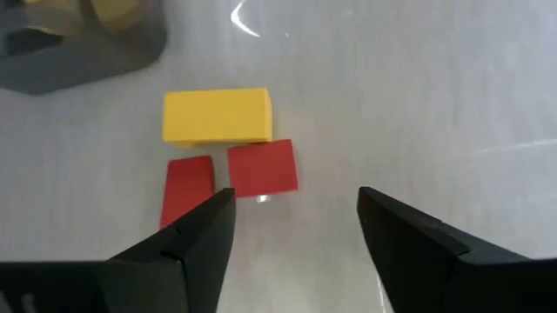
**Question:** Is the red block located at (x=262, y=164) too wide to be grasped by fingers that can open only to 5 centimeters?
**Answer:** no

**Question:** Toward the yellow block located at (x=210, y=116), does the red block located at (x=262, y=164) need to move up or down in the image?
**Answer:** up

